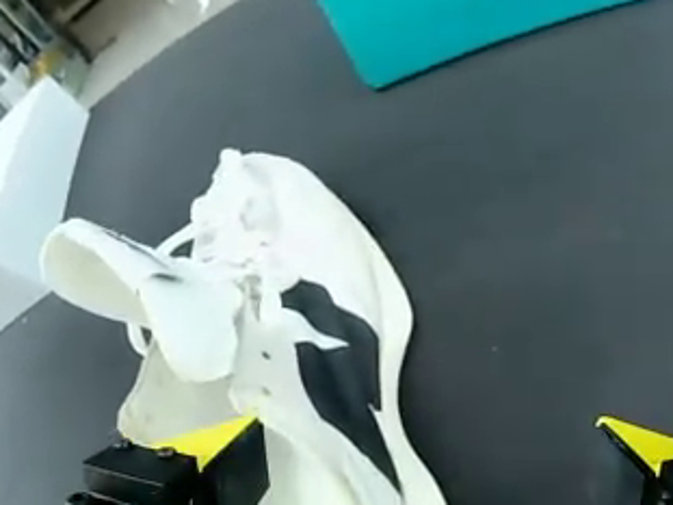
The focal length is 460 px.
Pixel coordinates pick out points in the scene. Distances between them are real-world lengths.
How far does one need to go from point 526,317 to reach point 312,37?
32.7cm

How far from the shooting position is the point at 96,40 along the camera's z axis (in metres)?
3.383

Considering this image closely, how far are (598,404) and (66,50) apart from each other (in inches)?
154.68

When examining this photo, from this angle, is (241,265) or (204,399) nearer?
(204,399)

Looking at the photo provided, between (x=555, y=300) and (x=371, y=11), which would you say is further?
(x=371, y=11)

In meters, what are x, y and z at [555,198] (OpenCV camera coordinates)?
(0.120, -0.031, 0.234)

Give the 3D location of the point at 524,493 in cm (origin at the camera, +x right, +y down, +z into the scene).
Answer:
(8.3, 11.3, 17.9)

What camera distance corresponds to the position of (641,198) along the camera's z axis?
0.210 m

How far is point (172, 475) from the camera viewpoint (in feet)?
0.233

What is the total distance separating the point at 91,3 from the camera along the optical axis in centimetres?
406.0

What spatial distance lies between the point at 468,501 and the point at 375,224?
0.167m

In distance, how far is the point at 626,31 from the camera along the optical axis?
10.22 inches

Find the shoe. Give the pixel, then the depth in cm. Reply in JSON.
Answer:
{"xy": [323, 406], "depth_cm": 15.5}

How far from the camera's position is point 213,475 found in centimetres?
8.2

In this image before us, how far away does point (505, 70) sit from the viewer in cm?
28.8

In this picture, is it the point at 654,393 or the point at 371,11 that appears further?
the point at 371,11

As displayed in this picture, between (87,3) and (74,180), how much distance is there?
5.118 metres

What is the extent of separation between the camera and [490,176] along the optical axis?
258mm
